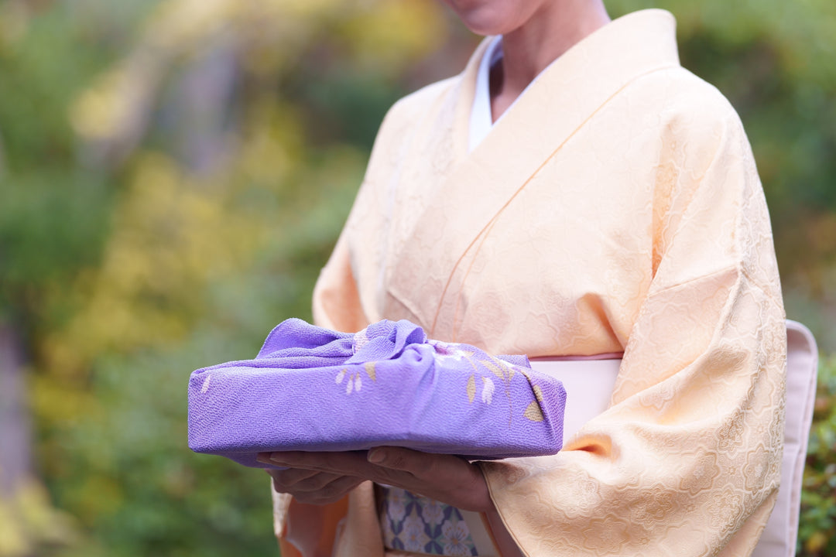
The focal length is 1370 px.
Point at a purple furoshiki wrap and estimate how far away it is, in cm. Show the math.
Location: (373, 396)
Edge pixels: (189, 396), (563, 399)
Size in pixels = sqrt((563 - 189)**2 + (399 - 396)**2) = 374 px
Real size ~ 28.0 cm
Depth = focal length * real size / size in pixels = 1370 * 28.0 / 374 = 102.6 cm
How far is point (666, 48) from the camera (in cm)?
127.7
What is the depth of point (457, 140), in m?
1.33
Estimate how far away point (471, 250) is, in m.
1.23
